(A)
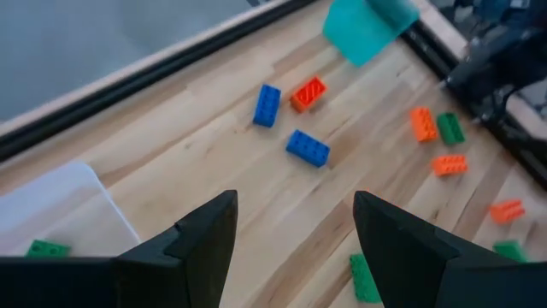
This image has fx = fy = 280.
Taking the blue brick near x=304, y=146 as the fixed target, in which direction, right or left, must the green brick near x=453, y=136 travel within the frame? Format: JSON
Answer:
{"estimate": "left"}
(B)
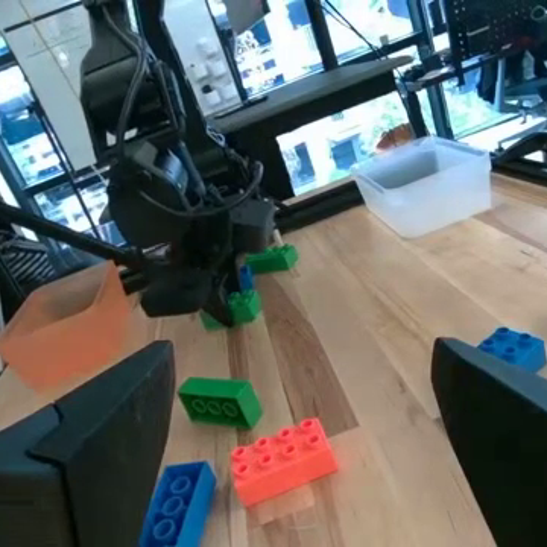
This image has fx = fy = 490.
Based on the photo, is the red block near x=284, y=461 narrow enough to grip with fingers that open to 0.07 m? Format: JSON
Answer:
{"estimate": true}
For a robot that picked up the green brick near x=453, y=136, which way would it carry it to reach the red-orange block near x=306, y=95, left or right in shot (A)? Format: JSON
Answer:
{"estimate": "left"}
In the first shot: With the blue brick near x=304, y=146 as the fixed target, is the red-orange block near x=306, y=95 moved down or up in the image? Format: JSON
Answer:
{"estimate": "down"}
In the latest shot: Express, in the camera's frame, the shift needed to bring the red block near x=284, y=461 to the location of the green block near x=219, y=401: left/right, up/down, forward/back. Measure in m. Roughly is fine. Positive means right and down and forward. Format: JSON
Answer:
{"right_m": -0.05, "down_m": -0.02, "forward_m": 0.07}
